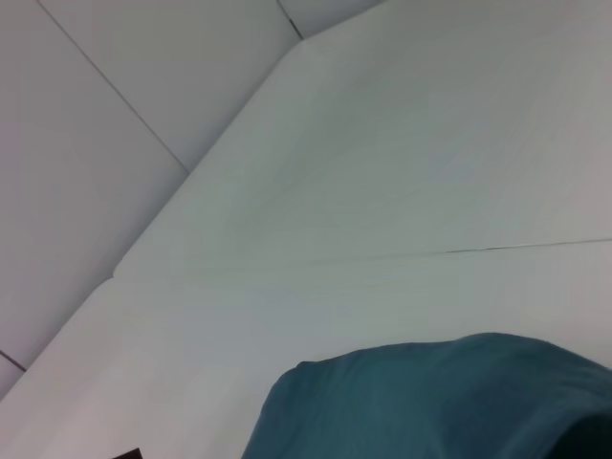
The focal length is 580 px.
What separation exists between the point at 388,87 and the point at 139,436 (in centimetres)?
48.2

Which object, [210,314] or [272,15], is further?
[272,15]

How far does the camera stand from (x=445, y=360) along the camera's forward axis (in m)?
0.360

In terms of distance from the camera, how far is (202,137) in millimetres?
977

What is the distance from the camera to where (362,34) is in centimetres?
92.4

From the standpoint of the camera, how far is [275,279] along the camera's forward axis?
1.803 ft

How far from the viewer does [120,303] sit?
73.1 cm

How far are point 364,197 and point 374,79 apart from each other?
0.264 metres

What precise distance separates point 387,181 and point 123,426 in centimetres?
33.2

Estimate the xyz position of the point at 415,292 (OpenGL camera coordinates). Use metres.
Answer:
(0.076, -0.044, -0.422)

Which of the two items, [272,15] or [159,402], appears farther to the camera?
[272,15]

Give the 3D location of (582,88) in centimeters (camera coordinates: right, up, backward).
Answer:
(22.4, 11.8, -48.3)

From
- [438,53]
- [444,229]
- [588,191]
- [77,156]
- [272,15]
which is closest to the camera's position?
[588,191]

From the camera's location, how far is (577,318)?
12.95 inches

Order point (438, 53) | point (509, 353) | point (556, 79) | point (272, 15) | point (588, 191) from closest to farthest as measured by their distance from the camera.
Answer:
1. point (509, 353)
2. point (588, 191)
3. point (556, 79)
4. point (438, 53)
5. point (272, 15)

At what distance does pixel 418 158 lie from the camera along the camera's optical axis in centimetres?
55.6

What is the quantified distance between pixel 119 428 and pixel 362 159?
1.169 feet

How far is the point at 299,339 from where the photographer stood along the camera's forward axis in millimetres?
461

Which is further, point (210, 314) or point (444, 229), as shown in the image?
point (210, 314)

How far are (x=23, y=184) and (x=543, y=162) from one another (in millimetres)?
647

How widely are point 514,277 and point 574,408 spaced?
0.362ft

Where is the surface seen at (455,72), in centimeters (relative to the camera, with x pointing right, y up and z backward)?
(15.9, 17.5, -64.1)

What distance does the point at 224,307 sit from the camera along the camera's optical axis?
1.869 ft
